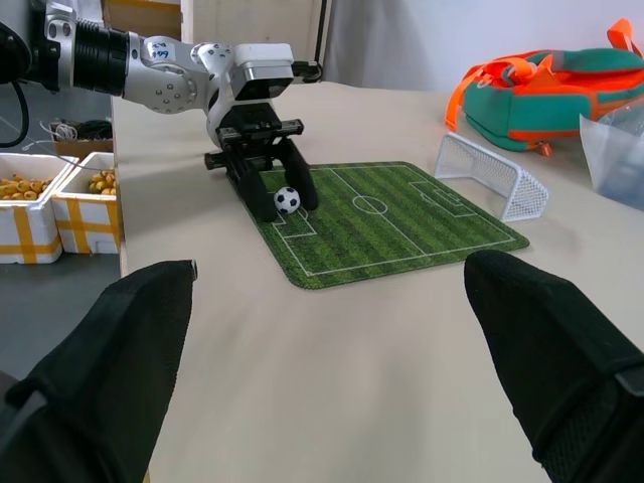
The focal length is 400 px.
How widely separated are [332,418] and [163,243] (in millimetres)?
177

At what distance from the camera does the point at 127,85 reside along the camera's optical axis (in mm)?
355

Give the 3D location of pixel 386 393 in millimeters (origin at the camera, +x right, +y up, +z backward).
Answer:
(34, -76, -195)

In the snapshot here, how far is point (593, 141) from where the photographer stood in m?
0.487

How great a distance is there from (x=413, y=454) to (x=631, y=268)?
293 mm

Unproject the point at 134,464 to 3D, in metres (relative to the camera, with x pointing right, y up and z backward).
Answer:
(-0.030, -0.037, -0.065)

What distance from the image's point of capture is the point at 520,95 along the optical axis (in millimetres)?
581

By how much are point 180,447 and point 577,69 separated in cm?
79.3

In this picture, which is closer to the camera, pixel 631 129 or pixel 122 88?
pixel 122 88

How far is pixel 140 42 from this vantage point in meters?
0.354

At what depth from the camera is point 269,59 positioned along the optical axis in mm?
309

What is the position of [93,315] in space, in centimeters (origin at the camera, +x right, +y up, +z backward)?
(-3.8, -1.3, -6.7)

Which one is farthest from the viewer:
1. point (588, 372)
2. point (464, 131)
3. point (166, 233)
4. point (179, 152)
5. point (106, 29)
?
point (464, 131)

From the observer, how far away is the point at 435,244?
0.331 metres

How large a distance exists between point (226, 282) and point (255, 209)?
8.6 cm

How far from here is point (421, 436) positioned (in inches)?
6.94

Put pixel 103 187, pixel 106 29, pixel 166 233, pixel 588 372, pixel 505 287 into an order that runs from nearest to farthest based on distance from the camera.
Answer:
pixel 588 372 → pixel 505 287 → pixel 166 233 → pixel 106 29 → pixel 103 187

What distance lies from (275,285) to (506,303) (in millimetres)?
192

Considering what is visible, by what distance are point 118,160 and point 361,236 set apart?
25.3 cm

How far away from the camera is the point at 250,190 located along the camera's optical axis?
326 mm

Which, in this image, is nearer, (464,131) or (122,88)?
(122,88)

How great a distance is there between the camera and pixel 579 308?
0.068 meters

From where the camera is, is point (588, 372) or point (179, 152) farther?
point (179, 152)
